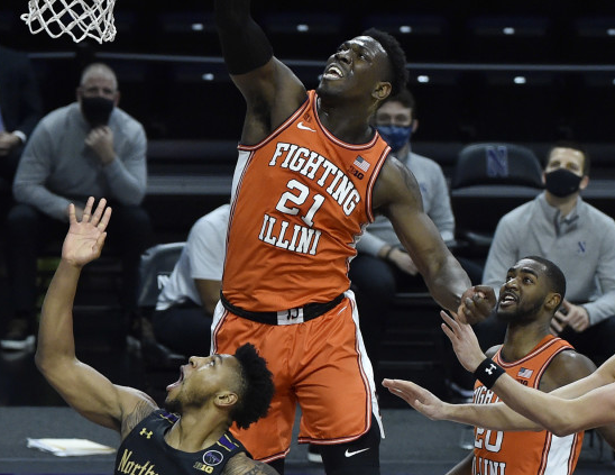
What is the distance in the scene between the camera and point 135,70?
982 inches

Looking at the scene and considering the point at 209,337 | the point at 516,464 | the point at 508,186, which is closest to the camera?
the point at 516,464

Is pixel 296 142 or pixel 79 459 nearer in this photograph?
pixel 296 142

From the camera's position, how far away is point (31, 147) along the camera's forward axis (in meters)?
21.7

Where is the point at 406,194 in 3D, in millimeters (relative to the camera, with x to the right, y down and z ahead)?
(328, -141, 12660)

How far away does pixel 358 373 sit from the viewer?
41.2ft

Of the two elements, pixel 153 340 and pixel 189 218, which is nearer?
pixel 153 340

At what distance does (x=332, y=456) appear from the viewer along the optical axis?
40.8ft

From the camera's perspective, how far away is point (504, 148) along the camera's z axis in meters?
23.0

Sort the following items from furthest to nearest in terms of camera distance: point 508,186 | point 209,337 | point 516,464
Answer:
point 508,186 → point 209,337 → point 516,464

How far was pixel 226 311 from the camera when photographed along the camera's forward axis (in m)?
12.8

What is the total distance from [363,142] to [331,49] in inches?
519

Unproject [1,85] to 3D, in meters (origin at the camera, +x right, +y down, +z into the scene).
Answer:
(-1.82, -0.90, 22.66)

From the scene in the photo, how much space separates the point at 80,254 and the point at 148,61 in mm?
13729

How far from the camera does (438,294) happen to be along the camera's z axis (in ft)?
41.0

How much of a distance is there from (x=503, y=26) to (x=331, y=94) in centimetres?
1414

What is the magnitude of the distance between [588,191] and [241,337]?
12593mm

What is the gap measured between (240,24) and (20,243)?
32.2 ft

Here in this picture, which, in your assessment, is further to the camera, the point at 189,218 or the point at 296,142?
the point at 189,218

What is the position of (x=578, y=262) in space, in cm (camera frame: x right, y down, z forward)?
(142, 13, 2012)

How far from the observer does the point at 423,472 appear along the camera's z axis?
1970 centimetres

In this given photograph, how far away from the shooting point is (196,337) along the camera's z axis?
19772 millimetres

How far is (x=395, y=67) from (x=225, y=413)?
1.86 metres
